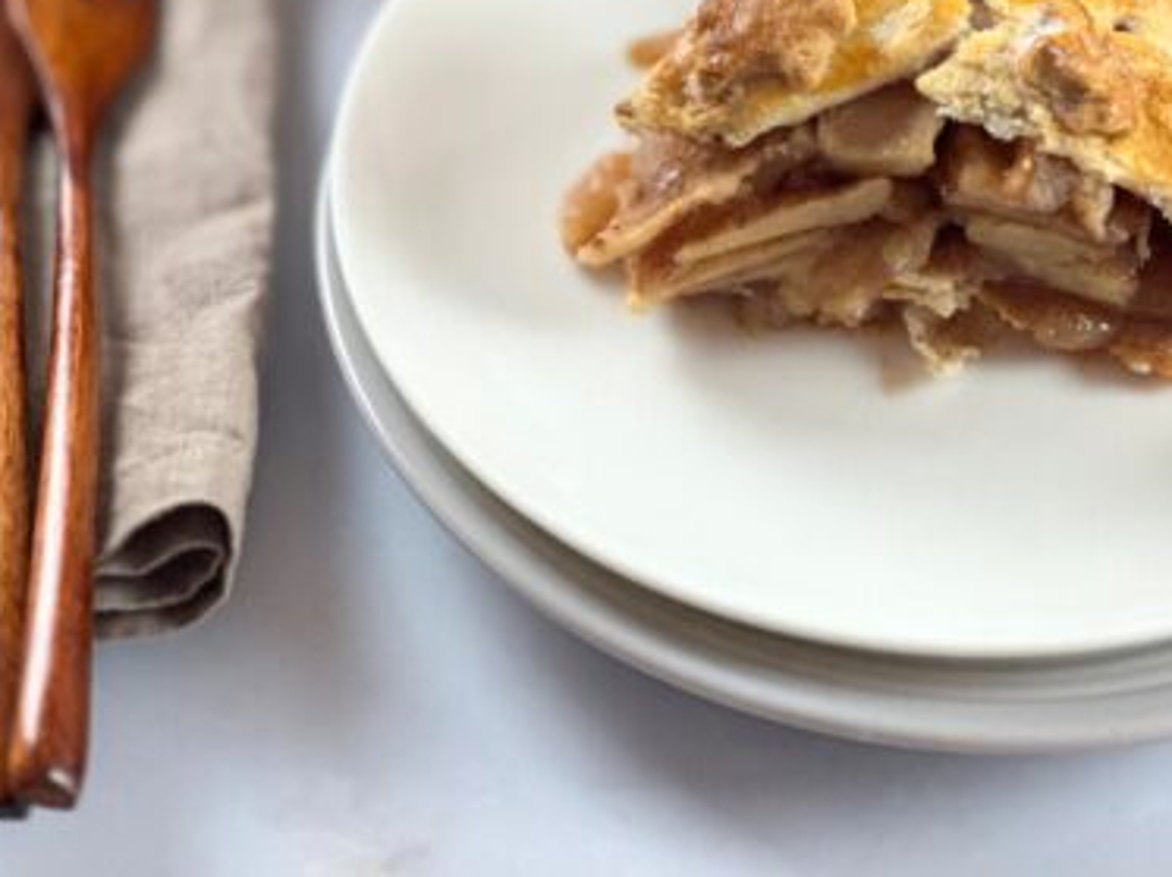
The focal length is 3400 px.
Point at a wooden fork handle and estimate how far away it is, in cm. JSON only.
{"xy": [61, 520], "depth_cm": 49.1}
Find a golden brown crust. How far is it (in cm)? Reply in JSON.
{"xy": [812, 26], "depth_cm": 51.2}
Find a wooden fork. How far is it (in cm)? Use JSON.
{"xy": [83, 80], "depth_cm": 58.8}
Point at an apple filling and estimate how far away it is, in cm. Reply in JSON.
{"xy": [909, 240], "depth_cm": 52.4}
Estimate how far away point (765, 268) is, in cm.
52.9
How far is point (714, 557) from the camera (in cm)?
49.1
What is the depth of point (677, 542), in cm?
49.3
